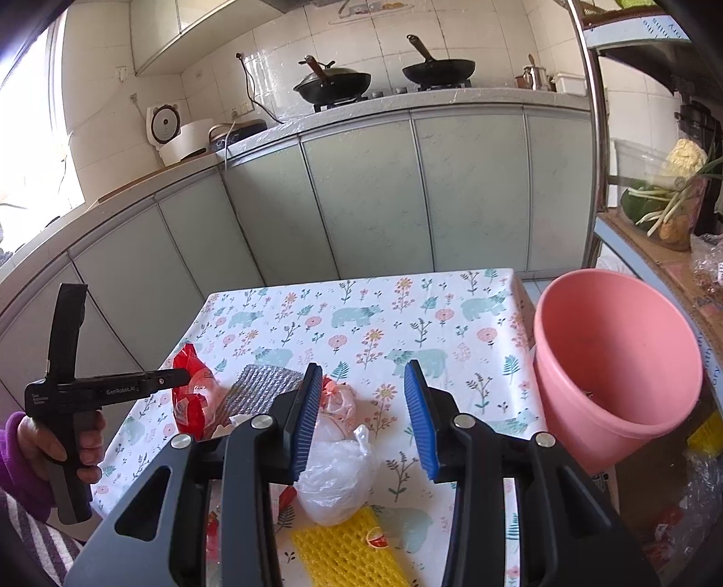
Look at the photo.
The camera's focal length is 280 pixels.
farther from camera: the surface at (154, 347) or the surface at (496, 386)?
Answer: The surface at (154, 347) is further.
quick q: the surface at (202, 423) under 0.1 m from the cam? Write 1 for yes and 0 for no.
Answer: 0
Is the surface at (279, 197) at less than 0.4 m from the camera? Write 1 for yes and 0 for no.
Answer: 0
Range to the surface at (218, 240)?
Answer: I'd estimate 0.976 m.
